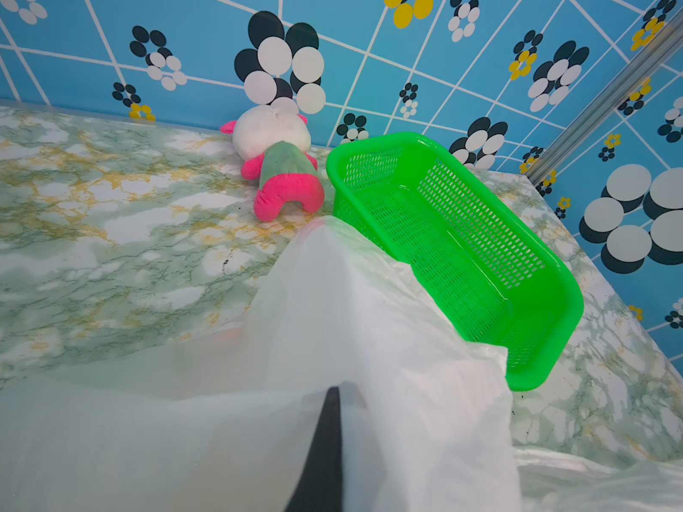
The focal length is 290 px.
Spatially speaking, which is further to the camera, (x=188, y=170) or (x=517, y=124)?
(x=517, y=124)

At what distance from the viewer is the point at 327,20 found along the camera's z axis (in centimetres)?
42.6

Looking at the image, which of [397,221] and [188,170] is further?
[397,221]

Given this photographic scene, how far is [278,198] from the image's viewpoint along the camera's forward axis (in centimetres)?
39.5

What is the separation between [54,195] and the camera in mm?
346

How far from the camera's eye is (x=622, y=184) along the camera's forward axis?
642mm

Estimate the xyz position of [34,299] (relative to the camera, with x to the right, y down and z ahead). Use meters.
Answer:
(-0.305, 0.039, 0.287)

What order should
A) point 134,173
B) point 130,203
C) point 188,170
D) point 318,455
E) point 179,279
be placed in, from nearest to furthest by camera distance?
1. point 318,455
2. point 179,279
3. point 130,203
4. point 134,173
5. point 188,170

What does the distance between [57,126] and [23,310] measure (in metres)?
0.27

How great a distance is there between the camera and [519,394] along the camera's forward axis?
0.41m

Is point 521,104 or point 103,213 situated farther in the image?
point 521,104

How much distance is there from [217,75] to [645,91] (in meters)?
0.87

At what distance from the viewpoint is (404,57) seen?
49.5cm

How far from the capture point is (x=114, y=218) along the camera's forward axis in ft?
1.16

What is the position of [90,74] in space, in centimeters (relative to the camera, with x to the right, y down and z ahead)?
(-37.8, -25.5, 41.4)

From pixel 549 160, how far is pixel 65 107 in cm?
104.2

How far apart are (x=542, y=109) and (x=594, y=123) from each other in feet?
0.45

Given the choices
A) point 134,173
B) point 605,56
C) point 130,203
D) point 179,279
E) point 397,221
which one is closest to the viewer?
point 179,279

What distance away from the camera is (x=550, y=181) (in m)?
0.78

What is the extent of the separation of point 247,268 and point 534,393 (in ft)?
1.40

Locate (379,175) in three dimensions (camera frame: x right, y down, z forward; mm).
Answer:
(71, -140, 521)

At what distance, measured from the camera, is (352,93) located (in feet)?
1.73

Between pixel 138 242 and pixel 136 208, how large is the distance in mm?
53
